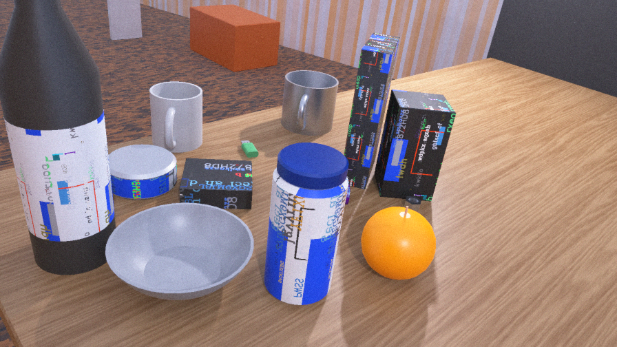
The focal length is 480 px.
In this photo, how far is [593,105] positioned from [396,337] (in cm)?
90.8

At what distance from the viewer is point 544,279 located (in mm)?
527

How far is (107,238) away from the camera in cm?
46.7

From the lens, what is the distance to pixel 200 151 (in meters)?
0.69

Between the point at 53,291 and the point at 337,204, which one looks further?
the point at 53,291

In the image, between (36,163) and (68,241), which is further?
(68,241)

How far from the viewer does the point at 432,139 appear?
598 mm

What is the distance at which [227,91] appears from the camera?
2.87 m

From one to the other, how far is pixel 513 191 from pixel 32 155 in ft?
1.97

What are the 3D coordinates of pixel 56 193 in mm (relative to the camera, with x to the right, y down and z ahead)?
(-214, 17, 410)

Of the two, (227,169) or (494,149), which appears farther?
(494,149)

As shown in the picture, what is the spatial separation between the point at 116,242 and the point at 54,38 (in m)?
0.19

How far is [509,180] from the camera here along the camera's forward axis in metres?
0.72

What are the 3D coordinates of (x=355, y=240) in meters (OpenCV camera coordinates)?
(0.054, 0.077, 0.551)

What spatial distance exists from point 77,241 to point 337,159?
0.25 meters

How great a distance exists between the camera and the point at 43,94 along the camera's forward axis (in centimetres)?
36.7

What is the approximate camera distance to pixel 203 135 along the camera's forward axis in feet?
2.42
